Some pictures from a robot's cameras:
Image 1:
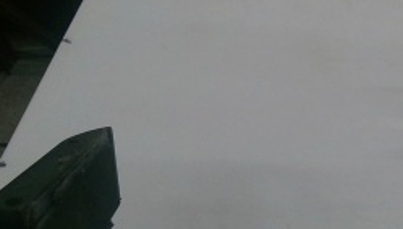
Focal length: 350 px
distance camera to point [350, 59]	0.274 m.
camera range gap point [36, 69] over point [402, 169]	1.196 m.
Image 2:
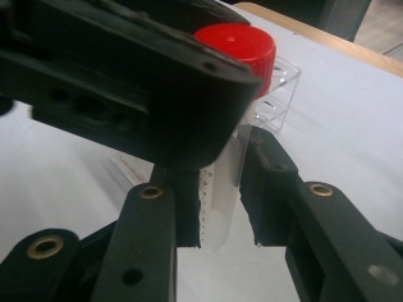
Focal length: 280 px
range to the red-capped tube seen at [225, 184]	0.091 m.
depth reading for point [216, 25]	0.084 m.
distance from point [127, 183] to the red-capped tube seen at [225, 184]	0.165 m.
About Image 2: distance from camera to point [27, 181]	0.233 m.
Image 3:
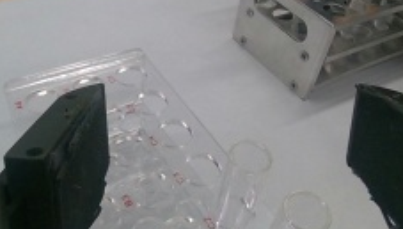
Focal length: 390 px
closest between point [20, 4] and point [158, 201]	Point [158, 201].
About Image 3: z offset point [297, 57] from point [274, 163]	0.042 m.
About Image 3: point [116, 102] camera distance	0.196 m.
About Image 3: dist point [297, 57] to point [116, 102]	0.173 m.
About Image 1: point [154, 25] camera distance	0.308 m.
